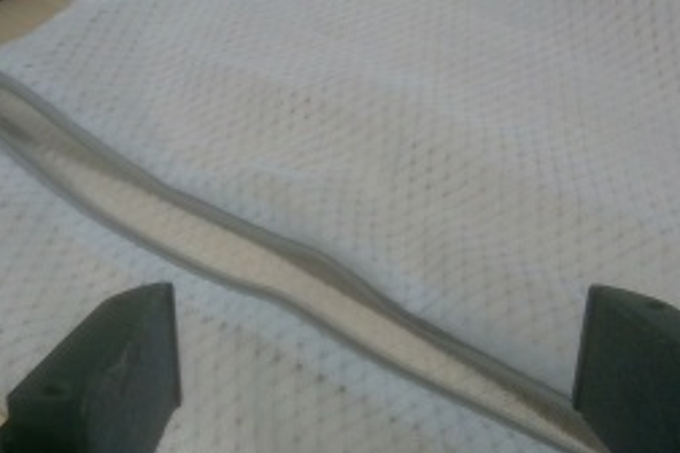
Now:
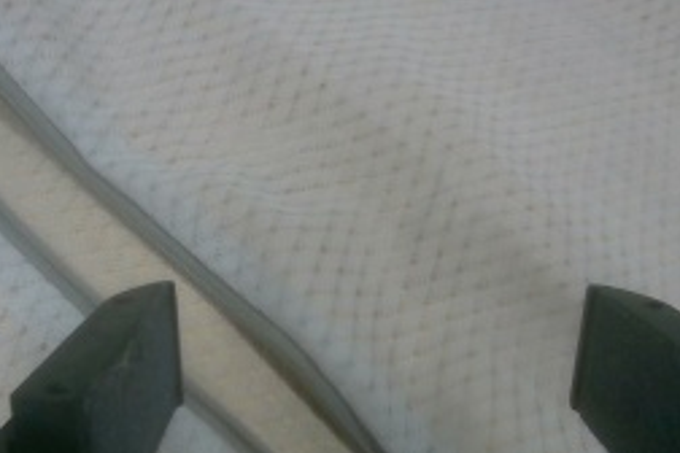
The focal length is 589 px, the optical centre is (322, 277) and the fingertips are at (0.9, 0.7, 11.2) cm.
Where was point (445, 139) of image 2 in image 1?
[413, 114]
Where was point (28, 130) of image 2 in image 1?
[122, 174]
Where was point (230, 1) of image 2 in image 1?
[235, 68]
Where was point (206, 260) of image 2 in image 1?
[251, 219]
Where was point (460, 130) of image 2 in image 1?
[424, 107]
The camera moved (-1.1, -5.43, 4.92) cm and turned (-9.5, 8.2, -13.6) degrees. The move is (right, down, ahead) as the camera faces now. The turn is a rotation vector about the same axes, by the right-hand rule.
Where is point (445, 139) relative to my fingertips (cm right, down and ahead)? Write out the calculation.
Same point in image 1: (413, 114)
Lens distortion: small
With the camera's turn undone = (413, 114) rotated by (9.5, -8.2, 13.6) degrees = (380, 25)
Disparity in y = 25 - 139 = -114 px
Pixels from centre = 25 - 277 = -252 px
Depth = (focal length × move down - pixels from centre × move ahead) / disparity = (589 × (-5.43) - (-252) × 4.92) / (-114) = (-3198.27 - (-1239.84)) / (-114) = -1958.43 / (-114) = 17.2 cm
Right of the camera = (x - centre x) × depth / focal length = (445 - 322) × 17.2 / 589 = 3.6 cm
Down from the camera = (y - centre y) × depth / focal length = (139 - 277) × 17.2 / 589 = -4.0 cm
From the fingertips = (right, down, depth) - fingertips = (3.6, -4.0, 17.2) - (0.9, 0.7, 11.2) = (2.7, -4.7, 6.0) cm
Between the fingers? no
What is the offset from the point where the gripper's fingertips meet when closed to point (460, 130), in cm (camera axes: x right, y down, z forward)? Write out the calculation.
Same point in image 1: (424, 107)
Lens distortion: small
With the camera's turn undone = (424, 107) rotated by (9.5, -8.2, 13.6) degrees = (393, 21)
Disparity in y = 21 - 130 = -109 px
Pixels from centre = 21 - 277 = -256 px
Depth = (focal length × move down - pixels from centre × move ahead) / disparity = (589 × (-5.43) - (-256) × 4.92) / (-109) = (-3198.27 - (-1259.52)) / (-109) = -1938.75 / (-109) = 17.8 cm
Right of the camera = (x - centre x) × depth / focal length = (460 - 322) × 17.8 / 589 = 4.2 cm
Down from the camera = (y - centre y) × depth / focal length = (130 - 277) × 17.8 / 589 = -4.4 cm
From the fingertips = (right, down, depth) - fingertips = (4.2, -4.4, 17.8) - (0.9, 0.7, 11.2) = (3.3, -5.1, 6.6) cm
Between the fingers? no
